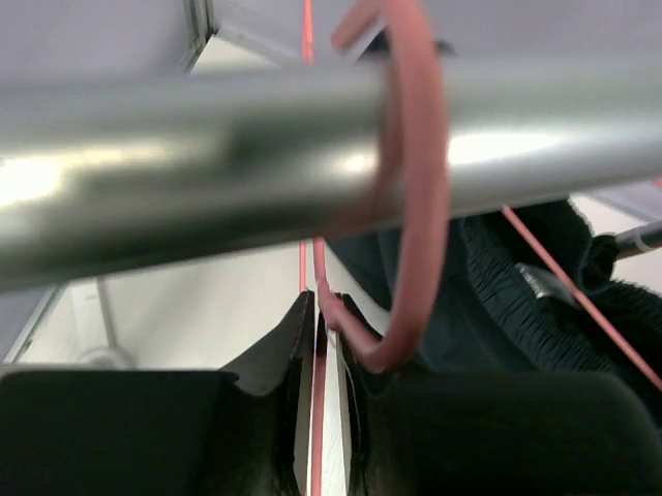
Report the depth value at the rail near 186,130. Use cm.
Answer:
6.7
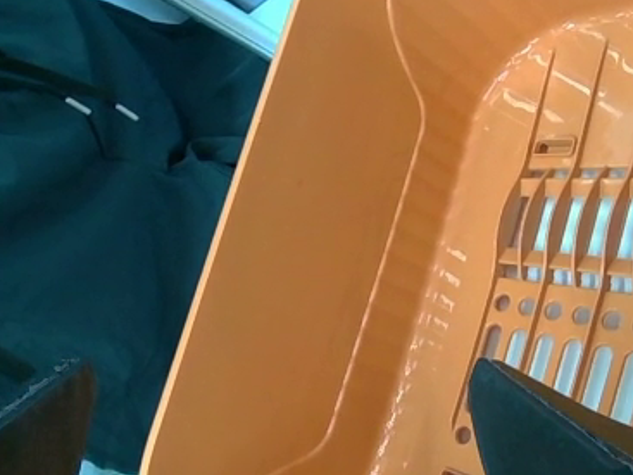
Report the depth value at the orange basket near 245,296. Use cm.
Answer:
34.5
